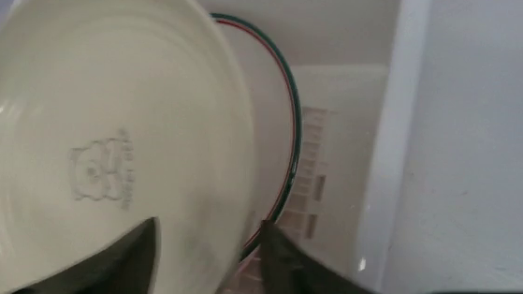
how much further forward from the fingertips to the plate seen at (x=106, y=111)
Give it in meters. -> 0.066 m
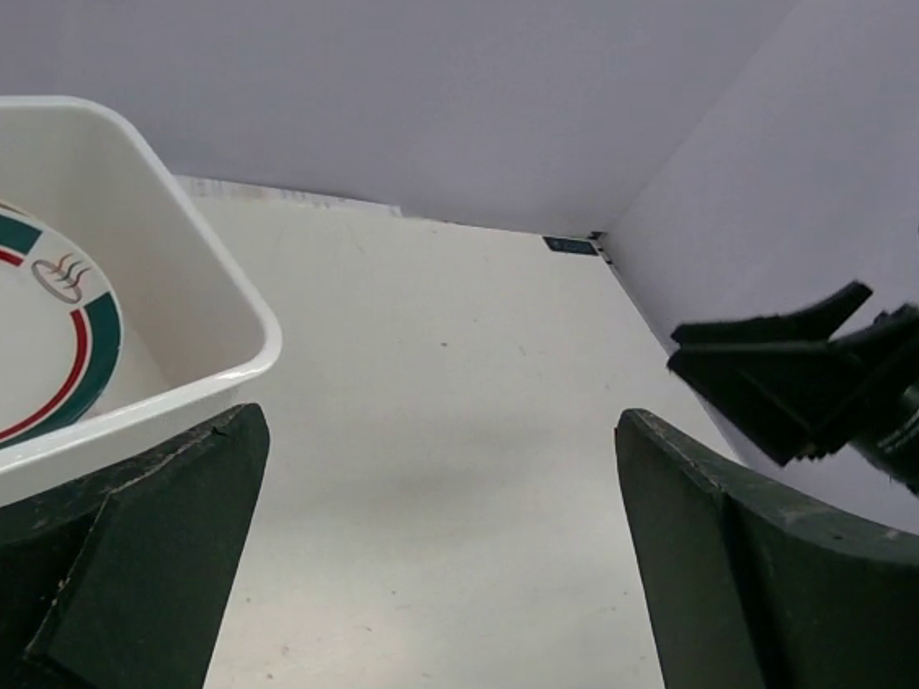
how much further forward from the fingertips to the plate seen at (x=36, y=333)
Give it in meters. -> 0.183 m
